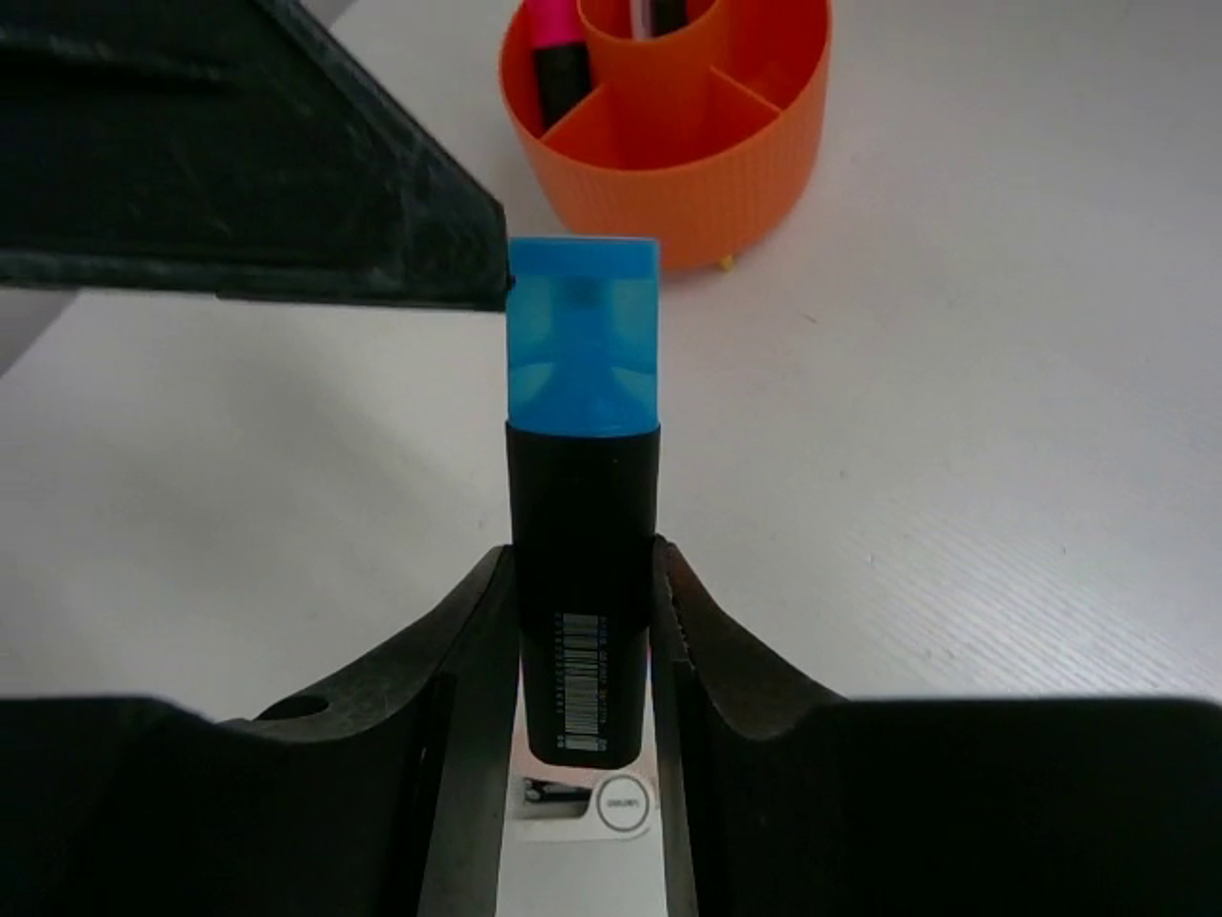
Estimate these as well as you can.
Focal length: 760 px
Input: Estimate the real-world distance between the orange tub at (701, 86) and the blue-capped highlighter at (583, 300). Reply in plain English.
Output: The real-world distance between the orange tub at (701, 86) and the blue-capped highlighter at (583, 300) is approximately 9.7 inches.
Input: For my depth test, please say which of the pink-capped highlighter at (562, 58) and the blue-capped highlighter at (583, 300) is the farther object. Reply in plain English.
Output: Between the pink-capped highlighter at (562, 58) and the blue-capped highlighter at (583, 300), the greater distance from the camera belongs to the pink-capped highlighter.
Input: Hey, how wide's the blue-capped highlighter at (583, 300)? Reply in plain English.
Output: The true width of the blue-capped highlighter at (583, 300) is 1.0 inches.
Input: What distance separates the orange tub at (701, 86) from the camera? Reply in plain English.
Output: The depth of the orange tub at (701, 86) is 12.7 inches.
